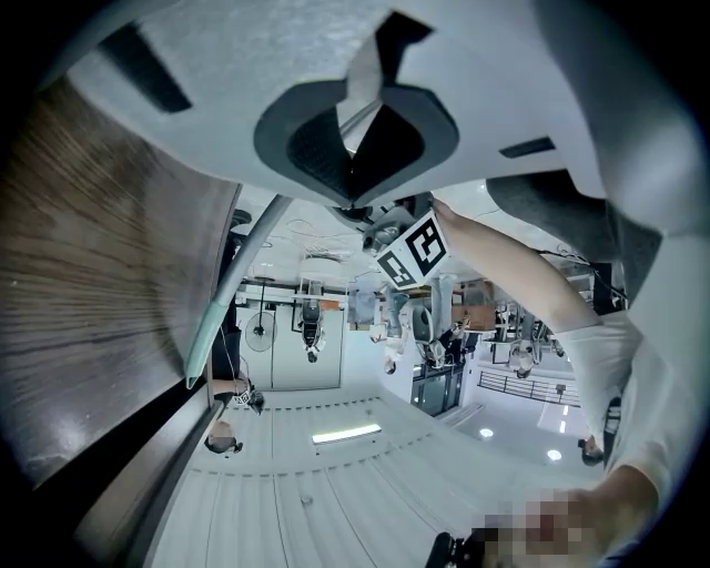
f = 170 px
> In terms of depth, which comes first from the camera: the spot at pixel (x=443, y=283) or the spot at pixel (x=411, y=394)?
The spot at pixel (x=443, y=283)
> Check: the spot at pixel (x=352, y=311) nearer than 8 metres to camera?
Yes
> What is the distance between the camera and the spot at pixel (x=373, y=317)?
4.02 metres
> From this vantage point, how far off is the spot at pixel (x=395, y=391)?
4.67 metres
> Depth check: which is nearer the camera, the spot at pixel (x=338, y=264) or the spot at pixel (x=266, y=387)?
The spot at pixel (x=338, y=264)
